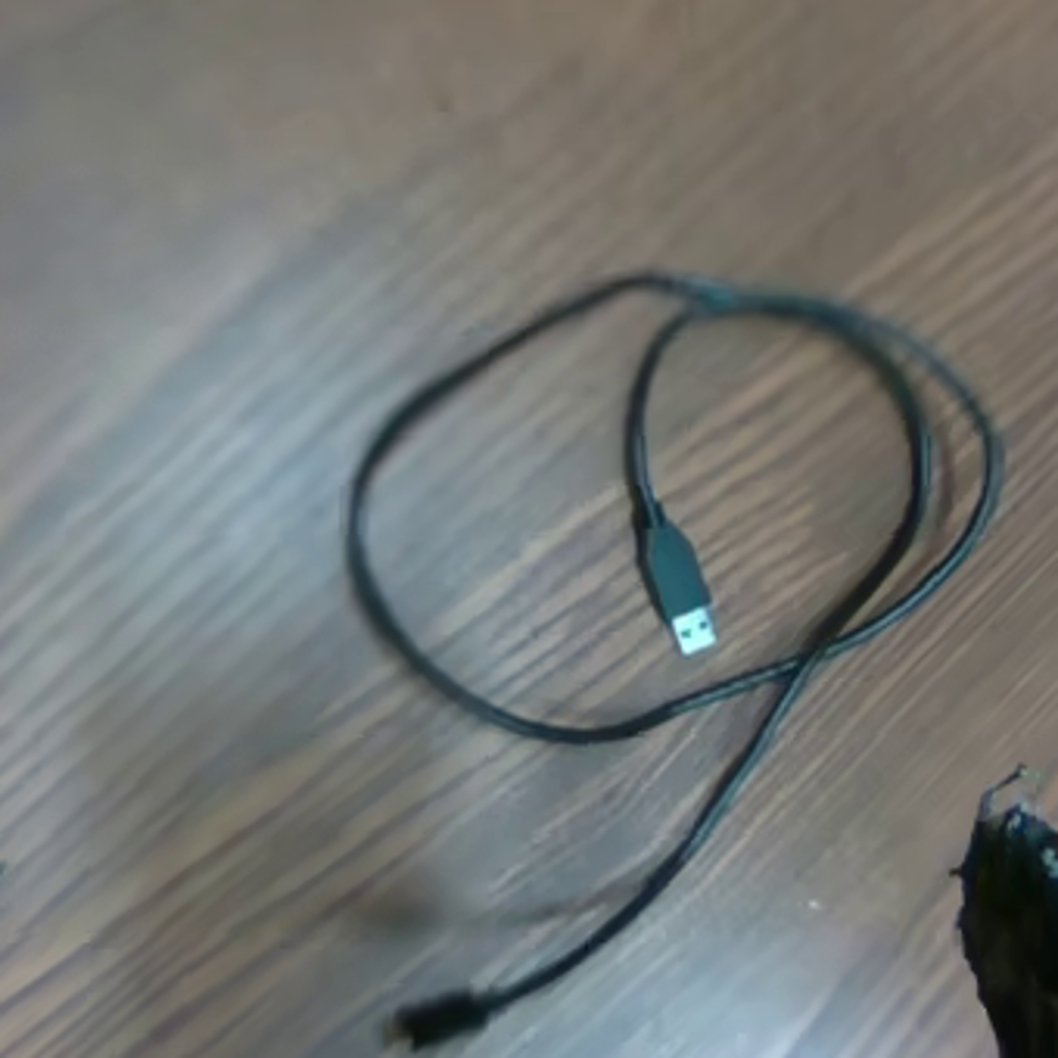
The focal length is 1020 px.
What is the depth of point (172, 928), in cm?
28.1
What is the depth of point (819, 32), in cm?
35.6
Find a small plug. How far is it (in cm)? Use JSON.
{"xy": [670, 571], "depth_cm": 31.3}
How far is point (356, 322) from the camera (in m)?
0.314
